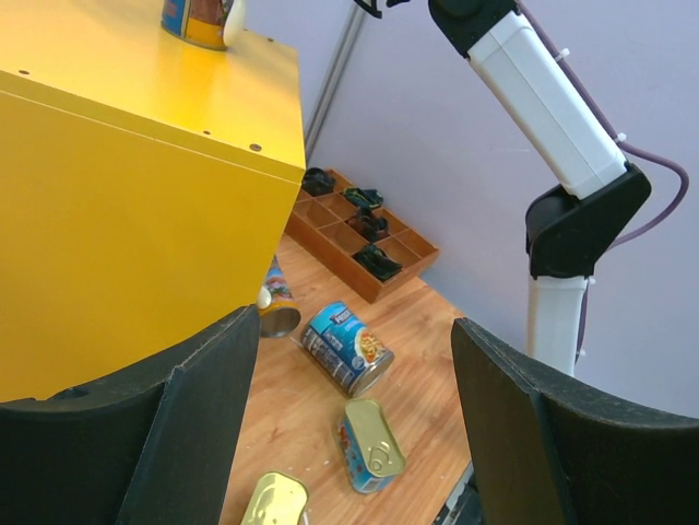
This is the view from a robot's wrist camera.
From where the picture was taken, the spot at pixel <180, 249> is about 32.0 centimetres away.
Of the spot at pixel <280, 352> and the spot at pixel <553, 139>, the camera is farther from the spot at pixel <280, 352>.
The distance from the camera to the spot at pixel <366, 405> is 54.5 centimetres.
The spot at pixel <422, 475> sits 55.6 centimetres from the camera.
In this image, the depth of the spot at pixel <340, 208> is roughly 96.0 centimetres.
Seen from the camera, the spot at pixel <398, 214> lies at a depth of 101.6 centimetres.
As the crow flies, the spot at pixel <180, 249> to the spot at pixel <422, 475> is 43.0 centimetres.
